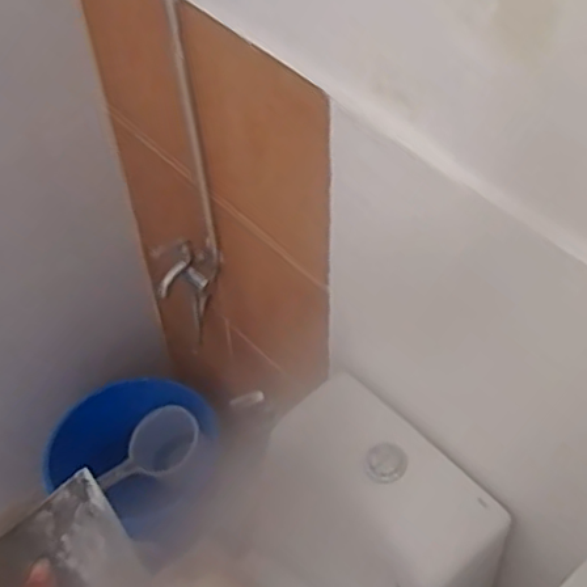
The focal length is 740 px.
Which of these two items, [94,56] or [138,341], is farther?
[138,341]

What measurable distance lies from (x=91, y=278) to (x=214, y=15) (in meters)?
0.89

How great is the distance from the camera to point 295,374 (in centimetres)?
152.4

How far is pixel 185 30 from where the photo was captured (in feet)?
3.42

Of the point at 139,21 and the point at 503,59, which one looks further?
the point at 139,21

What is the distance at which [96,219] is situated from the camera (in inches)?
64.94

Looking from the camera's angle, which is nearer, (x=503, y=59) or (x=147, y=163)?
(x=503, y=59)

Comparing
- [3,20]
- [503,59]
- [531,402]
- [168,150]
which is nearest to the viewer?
[503,59]

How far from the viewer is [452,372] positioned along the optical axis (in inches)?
40.56

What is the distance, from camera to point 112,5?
142.3 centimetres

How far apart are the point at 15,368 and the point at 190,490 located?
473mm

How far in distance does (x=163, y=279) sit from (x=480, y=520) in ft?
2.29

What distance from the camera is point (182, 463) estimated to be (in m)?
1.69

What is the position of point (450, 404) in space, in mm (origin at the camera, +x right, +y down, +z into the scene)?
(224, 158, 1037)

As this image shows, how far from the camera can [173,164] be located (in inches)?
65.58

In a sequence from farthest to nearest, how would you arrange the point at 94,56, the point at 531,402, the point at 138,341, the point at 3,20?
the point at 138,341 > the point at 94,56 > the point at 3,20 > the point at 531,402

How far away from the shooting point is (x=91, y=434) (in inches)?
65.38

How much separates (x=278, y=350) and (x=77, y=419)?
19.16 inches

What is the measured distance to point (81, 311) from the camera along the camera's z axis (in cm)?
174.1

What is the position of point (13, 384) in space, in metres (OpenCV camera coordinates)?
(-0.622, 0.208, 1.717)

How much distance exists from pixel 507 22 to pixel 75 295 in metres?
1.30

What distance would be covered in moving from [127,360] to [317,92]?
1139 mm

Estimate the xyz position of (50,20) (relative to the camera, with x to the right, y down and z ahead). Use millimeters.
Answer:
(-415, -467, 1382)
